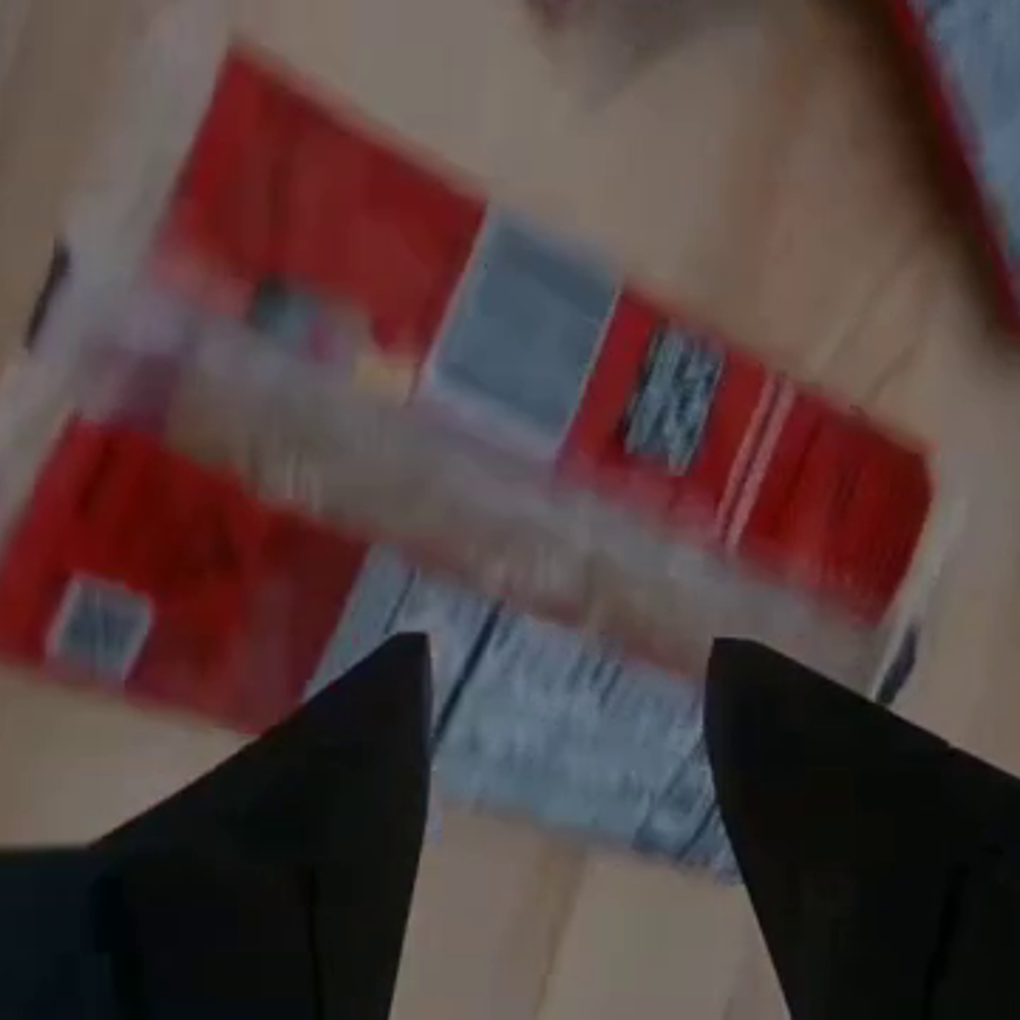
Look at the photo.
1. What would you say the width of the barcode @ (x=94, y=638) is?
About 13 mm
2. Give me the range from the camera to the barcode @ (x=94, y=638).
About 147 mm
